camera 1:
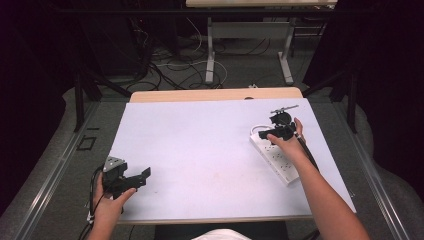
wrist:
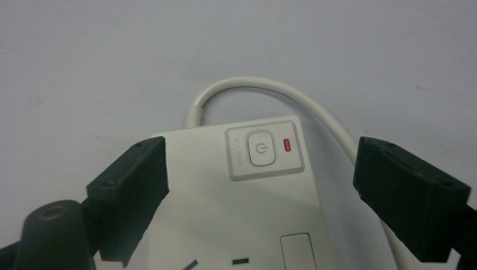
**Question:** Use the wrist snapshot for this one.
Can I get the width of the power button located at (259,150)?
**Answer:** 1.3 cm

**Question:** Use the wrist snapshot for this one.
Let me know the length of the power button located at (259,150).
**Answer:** 1.8 cm

